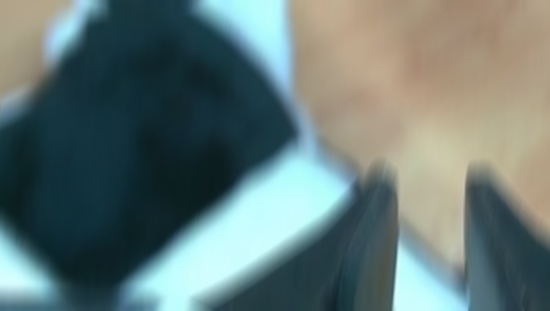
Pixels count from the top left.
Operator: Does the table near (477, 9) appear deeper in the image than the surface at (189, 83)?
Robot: Yes.
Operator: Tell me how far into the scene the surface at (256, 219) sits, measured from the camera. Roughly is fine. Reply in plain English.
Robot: The distance between the lens and the surface at (256, 219) is 295 mm.
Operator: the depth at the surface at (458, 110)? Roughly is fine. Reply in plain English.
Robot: Measured from the camera, the surface at (458, 110) is 488 mm away.
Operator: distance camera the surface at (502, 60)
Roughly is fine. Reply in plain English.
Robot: The distance from the camera to the surface at (502, 60) is 500 mm.
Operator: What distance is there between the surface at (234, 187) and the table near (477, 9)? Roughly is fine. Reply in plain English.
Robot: The estimated distance from the table near (477, 9) to the surface at (234, 187) is 295 mm.
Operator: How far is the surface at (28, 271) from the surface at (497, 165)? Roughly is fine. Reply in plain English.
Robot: Between the surface at (28, 271) and the surface at (497, 165), the distance is 321 mm.
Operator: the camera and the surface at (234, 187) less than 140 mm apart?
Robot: No.
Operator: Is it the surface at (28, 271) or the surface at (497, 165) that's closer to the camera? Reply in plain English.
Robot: Of the surface at (28, 271) and the surface at (497, 165), the shallower in depth is the surface at (28, 271).
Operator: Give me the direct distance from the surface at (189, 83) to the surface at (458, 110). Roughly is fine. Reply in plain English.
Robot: The surface at (458, 110) lies at a distance from the surface at (189, 83) of about 237 mm.
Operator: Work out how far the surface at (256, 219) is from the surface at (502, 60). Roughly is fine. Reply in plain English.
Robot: The surface at (256, 219) and the surface at (502, 60) sit about 286 mm from each other.
